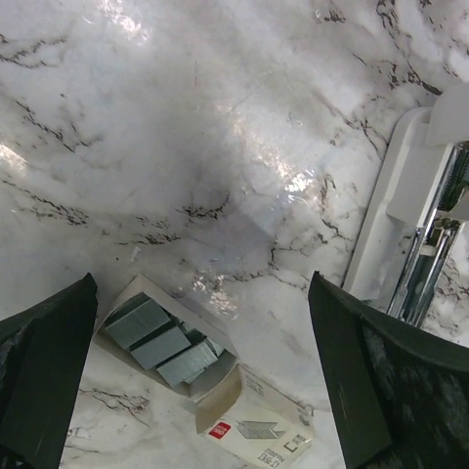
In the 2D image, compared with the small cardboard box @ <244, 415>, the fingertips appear higher.
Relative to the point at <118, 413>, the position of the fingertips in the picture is higher.
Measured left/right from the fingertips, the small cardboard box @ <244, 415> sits 0.018 meters right.
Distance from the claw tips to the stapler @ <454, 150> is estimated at 0.102 meters.
